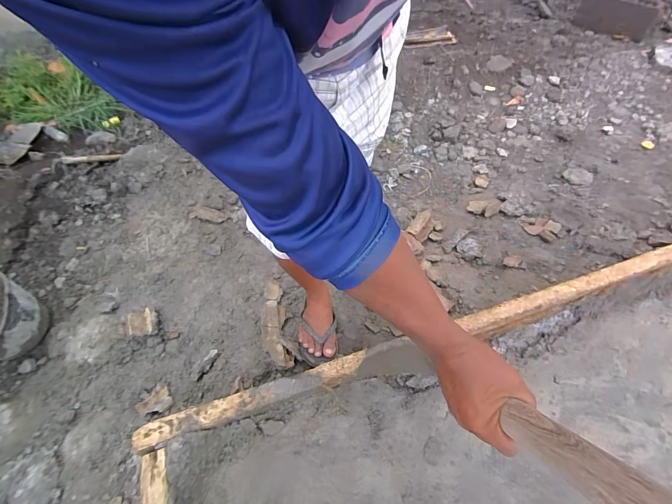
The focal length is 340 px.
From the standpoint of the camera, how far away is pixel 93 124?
184.2 cm

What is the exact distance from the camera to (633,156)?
136.8 centimetres

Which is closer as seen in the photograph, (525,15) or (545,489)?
(545,489)

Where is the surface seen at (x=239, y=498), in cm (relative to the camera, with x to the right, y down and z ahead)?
(-19.8, 50.4, 69.0)

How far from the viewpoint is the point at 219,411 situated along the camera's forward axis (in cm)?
69.3

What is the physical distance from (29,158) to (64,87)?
650 mm

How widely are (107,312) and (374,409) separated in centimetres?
86.2

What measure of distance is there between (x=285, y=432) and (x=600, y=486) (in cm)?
63.2

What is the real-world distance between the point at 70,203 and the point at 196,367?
967 millimetres

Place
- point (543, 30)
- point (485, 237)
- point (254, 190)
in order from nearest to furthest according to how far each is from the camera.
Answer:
point (254, 190) → point (485, 237) → point (543, 30)

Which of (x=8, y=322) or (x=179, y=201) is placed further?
(x=179, y=201)

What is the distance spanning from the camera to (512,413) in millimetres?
338

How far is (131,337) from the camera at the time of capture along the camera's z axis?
39.36 inches

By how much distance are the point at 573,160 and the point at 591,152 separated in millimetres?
100

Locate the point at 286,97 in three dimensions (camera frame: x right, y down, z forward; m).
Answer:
(-0.028, -0.089, 0.194)

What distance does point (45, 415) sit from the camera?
2.986 ft

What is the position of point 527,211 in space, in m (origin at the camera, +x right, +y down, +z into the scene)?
(0.690, -0.145, 1.215)

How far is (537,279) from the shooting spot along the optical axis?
1049 mm

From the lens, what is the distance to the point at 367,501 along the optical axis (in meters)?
0.70

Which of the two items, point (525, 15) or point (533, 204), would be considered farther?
point (525, 15)

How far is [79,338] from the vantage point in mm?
997

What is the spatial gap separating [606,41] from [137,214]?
8.070 feet

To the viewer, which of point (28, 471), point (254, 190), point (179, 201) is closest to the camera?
point (254, 190)
